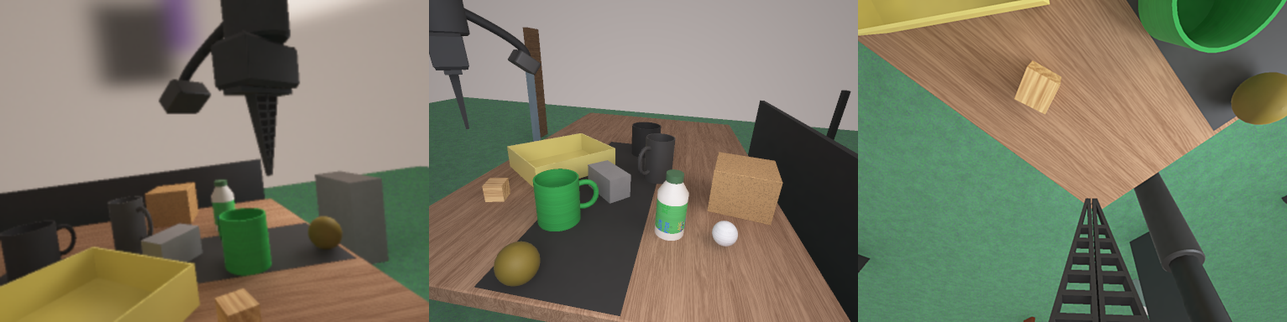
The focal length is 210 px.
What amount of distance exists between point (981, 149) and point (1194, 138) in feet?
3.708

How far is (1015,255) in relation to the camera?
1.790 m

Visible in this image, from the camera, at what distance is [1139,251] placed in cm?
156.6

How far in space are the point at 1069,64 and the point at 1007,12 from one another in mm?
79

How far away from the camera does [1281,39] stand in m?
0.229

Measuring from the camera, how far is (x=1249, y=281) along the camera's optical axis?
2.056 meters

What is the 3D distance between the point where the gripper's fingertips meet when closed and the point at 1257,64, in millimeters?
268

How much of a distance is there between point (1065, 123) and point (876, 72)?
1.170 m

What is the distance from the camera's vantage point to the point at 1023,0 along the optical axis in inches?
6.46

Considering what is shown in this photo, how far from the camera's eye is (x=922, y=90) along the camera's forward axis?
1008 mm

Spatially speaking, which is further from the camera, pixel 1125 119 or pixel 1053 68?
pixel 1125 119

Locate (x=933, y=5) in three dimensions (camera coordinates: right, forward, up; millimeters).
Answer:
(-138, 209, 154)

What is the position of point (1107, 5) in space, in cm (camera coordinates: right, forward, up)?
(3.5, 21.2, 15.7)

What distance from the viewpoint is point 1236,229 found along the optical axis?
1602mm

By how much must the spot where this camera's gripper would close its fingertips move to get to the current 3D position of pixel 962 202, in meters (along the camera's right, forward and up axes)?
(-0.765, 1.301, -0.261)

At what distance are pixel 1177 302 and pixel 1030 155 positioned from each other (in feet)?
4.501

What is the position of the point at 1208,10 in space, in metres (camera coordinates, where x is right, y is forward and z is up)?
(0.136, 0.211, 0.151)

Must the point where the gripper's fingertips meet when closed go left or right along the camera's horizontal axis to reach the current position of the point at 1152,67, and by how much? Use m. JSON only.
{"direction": "right", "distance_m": 0.081}

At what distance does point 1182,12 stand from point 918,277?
2696 millimetres

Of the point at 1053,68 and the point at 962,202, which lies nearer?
the point at 1053,68

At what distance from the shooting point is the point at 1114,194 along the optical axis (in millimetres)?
358

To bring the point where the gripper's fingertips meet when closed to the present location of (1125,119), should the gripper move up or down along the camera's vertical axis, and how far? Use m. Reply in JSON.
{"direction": "up", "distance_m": 0.080}

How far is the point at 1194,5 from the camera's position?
0.684ft

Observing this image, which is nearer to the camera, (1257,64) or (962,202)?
(1257,64)

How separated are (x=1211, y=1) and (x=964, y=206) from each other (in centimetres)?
159.7
